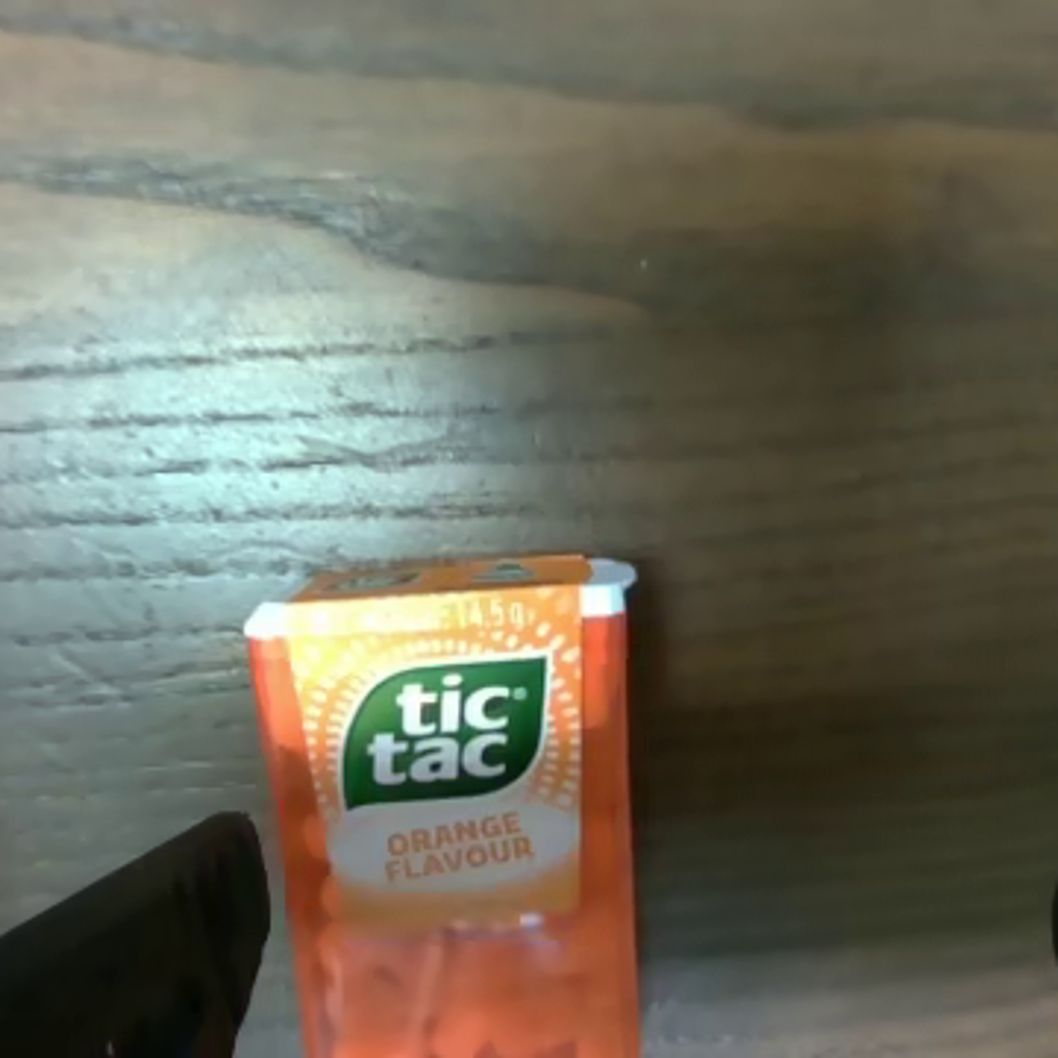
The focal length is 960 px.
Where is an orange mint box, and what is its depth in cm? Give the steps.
Pixel: (442, 689)
Edges: (278, 808), (628, 806)
Size in the image = √((628 - 278)² + (808 - 806)²) = 350 px
Actual size ≈ 3.4 cm
Depth = focal length × actual size / size in the image = 960 × 3.4 / 350 = 9.3 cm
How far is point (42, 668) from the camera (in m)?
0.10
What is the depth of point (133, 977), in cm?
7.9
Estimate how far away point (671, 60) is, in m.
0.10
